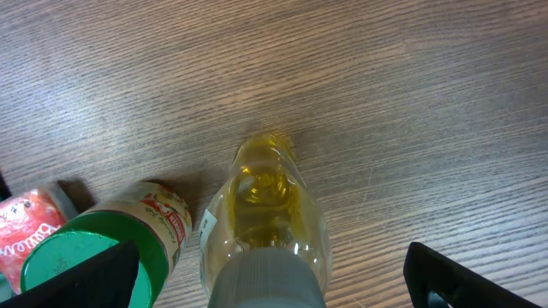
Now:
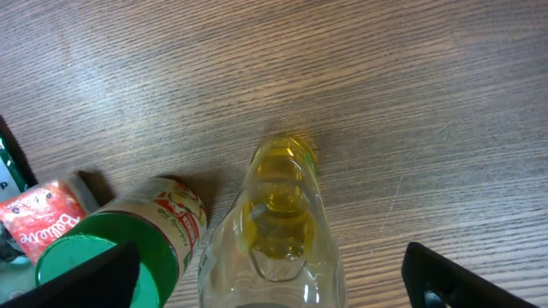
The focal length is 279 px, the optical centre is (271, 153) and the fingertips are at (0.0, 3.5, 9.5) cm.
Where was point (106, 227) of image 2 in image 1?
[97, 223]
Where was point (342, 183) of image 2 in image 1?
[319, 178]
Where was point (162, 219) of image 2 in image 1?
[150, 217]
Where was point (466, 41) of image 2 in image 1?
[416, 46]
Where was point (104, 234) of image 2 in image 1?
[96, 229]
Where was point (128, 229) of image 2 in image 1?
[118, 225]
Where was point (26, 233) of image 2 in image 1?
[2, 247]
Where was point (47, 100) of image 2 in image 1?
[24, 110]
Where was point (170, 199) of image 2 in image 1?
[156, 200]
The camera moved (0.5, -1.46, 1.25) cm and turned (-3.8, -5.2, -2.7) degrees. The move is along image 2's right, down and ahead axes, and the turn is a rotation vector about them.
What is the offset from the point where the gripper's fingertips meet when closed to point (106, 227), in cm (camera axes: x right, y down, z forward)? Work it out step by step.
In image 1: (97, 223)
Lens distortion: small
Corrected for the turn = (97, 223) rotated by (3.8, 5.2, 2.7) degrees = (130, 194)
Disparity in y = 194 - 227 = -33 px
Pixels from centre = 194 - 153 = 41 px
Depth = (focal length * move down - pixels from centre * move ahead) / disparity = (279 * (-1.46) - 41 * 1.25) / (-33) = (-407.34 - 51.25) / (-33) = -458.59 / (-33) = 13.9 cm
Right of the camera = (x - centre x) * depth / focal length = (106 - 271) * 13.9 / 279 = -8.2 cm
Down from the camera = (y - centre y) * depth / focal length = (227 - 153) * 13.9 / 279 = 3.7 cm
Offset = (right, down, depth) - fingertips = (-8.2, 3.7, 13.9) - (0.0, 3.5, 9.5) = (-8.2, 0.2, 4.4) cm
Would closing now pinch that exact spot? no
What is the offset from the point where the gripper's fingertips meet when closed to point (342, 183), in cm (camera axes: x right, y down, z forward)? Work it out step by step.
In image 1: (319, 178)
Lens distortion: small
Corrected for the turn = (319, 178) rotated by (3.8, 5.2, 2.7) degrees = (344, 163)
Disparity in y = 163 - 183 = -20 px
Pixels from centre = 163 - 153 = 10 px
Depth = (focal length * move down - pixels from centre * move ahead) / disparity = (279 * (-1.46) - 10 * 1.25) / (-20) = (-407.34 - 12.5) / (-20) = -419.84 / (-20) = 21.0 cm
Right of the camera = (x - centre x) * depth / focal length = (342 - 271) * 21.0 / 279 = 5.3 cm
Down from the camera = (y - centre y) * depth / focal length = (183 - 153) * 21.0 / 279 = 2.3 cm
Offset = (right, down, depth) - fingertips = (5.3, 2.3, 21.0) - (0.0, 3.5, 9.5) = (5.3, -1.2, 11.5) cm
Would closing now pinch that exact spot? no
